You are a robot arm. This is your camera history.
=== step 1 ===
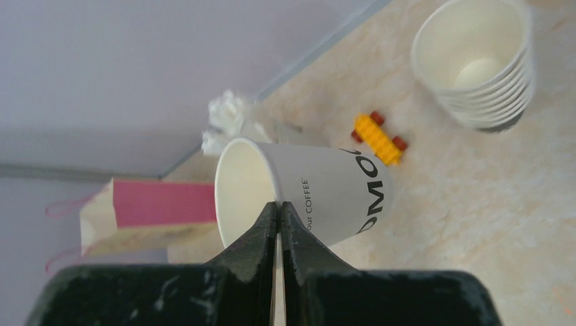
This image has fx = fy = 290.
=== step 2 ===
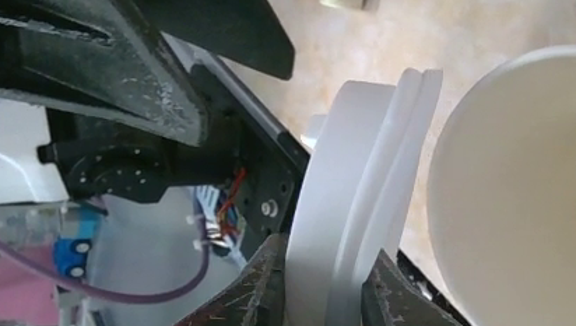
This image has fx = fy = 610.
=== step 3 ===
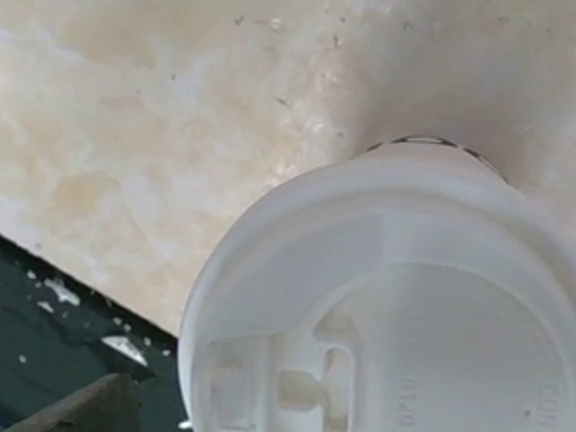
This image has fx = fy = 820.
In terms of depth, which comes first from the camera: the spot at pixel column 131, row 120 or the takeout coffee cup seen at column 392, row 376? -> the takeout coffee cup seen at column 392, row 376
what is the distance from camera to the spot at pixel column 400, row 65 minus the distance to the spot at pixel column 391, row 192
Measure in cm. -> approx. 10.7 centimeters
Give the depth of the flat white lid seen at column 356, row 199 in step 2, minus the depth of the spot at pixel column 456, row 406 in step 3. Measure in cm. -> -3.2 centimeters
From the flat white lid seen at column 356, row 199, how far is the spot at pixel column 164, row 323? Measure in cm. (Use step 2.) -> approx. 58.3 centimeters
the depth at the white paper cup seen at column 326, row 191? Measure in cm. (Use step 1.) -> approx. 17.5 centimeters
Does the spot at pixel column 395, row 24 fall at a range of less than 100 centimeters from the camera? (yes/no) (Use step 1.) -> yes
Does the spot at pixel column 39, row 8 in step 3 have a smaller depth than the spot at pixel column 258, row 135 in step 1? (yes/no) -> yes
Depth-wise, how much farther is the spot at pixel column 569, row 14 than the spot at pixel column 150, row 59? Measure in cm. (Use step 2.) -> approx. 9.7 centimeters
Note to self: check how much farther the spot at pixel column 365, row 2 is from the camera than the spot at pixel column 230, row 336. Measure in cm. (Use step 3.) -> approx. 9.6 centimeters
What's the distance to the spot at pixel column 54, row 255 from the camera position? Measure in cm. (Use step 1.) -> approx. 77.0 centimeters
